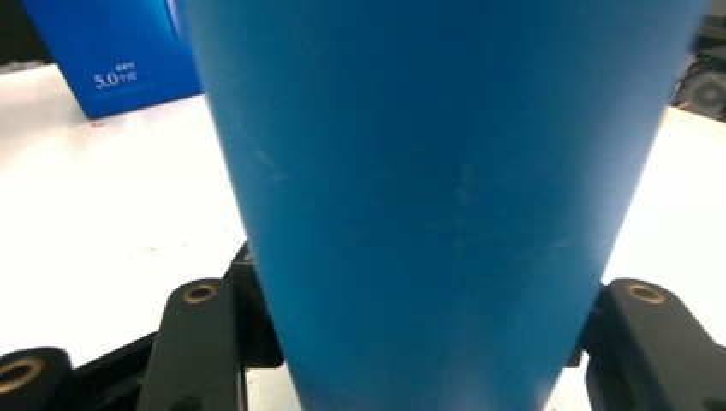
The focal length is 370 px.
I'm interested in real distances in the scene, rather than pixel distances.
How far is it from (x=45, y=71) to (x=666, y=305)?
0.599 meters

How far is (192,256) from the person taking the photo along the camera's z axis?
192 mm

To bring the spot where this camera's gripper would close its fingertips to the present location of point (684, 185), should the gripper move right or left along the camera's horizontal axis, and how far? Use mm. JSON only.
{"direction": "right", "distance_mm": 180}

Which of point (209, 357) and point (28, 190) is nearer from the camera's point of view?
point (209, 357)

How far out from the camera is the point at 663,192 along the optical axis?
0.214 m

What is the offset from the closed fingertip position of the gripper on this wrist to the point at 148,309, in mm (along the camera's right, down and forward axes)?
(-106, 41, 55)

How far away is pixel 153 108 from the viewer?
1.109ft

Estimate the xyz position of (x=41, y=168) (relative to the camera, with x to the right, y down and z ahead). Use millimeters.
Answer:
(-232, -26, 267)

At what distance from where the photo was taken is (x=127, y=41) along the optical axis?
30.6cm

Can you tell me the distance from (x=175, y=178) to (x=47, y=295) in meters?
0.097

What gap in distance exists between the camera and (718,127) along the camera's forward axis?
0.266 meters

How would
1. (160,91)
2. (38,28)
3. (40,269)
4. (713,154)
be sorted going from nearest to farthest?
(40,269)
(713,154)
(38,28)
(160,91)

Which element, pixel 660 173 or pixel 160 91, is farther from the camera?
pixel 160 91

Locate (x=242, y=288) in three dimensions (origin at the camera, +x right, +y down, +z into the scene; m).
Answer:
(-0.026, 0.018, 0.079)

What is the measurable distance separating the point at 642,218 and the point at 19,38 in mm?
1759

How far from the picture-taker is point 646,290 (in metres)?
0.074

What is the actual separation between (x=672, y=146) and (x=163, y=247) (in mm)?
327

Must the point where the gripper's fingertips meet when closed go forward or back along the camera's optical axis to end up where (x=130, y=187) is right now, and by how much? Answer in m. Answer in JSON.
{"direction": "forward", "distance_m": 0.130}

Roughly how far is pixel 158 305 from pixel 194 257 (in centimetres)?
3.0

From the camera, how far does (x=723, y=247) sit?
181mm

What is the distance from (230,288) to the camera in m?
0.076

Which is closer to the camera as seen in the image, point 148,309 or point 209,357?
point 209,357

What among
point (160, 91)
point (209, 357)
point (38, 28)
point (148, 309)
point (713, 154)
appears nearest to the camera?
point (209, 357)

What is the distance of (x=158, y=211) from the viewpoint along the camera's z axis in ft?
0.727

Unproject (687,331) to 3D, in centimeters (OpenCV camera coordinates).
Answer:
(5.5, 2.1, 6.2)

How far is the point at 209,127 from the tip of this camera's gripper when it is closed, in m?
0.242

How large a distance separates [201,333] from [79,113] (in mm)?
374
